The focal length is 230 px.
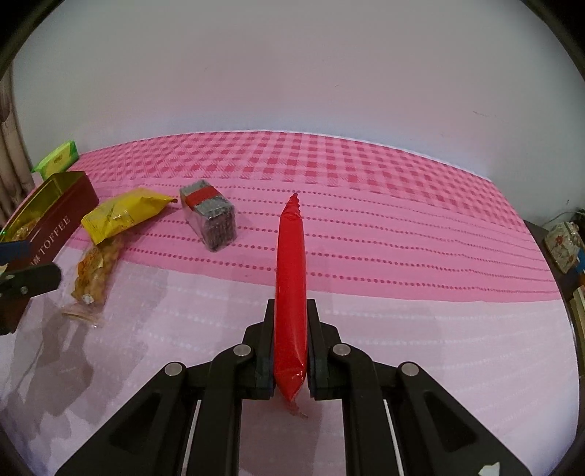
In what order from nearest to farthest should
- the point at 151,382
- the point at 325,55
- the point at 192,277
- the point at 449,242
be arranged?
the point at 151,382 → the point at 192,277 → the point at 449,242 → the point at 325,55

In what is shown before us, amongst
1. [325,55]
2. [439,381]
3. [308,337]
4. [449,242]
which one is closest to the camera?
[308,337]

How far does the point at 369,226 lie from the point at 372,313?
90mm

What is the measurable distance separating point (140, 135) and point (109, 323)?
43.0 centimetres

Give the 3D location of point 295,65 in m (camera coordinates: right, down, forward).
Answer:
(0.006, -0.290, 0.270)

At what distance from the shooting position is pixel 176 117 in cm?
34.2

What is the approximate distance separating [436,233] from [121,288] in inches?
11.95

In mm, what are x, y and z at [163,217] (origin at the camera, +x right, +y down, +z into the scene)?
(-130, -32, 204)

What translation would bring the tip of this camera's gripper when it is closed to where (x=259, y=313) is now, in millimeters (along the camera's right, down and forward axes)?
(-22, 6, 15)

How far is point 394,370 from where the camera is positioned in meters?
0.07

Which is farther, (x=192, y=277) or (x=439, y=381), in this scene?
(x=192, y=277)

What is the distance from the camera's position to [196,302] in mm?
146

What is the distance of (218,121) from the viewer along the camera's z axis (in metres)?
0.35

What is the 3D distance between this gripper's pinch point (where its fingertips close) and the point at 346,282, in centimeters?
5.3

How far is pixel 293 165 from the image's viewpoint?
0.894 ft

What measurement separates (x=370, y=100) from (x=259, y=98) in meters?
0.19

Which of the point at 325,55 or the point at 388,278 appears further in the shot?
the point at 325,55

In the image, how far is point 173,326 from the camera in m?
0.13

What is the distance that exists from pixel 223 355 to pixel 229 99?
39.5 cm

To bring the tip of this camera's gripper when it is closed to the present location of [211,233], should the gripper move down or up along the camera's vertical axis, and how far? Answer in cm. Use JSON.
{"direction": "up", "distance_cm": 4.8}

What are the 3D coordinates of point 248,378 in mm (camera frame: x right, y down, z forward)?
(-15, 45, 68)

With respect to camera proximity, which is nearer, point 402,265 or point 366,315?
point 366,315

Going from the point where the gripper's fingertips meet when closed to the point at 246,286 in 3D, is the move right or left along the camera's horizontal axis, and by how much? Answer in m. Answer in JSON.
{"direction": "left", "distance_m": 0.033}

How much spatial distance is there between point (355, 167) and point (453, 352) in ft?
0.81

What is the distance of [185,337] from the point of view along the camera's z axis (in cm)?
12.8

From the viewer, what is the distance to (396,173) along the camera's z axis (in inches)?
11.08

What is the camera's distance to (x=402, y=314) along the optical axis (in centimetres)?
14.5
